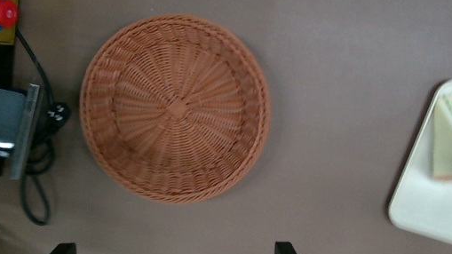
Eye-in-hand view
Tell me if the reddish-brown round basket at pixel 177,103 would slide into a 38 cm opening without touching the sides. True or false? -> True
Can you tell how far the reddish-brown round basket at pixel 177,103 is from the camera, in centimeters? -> About 56 cm.
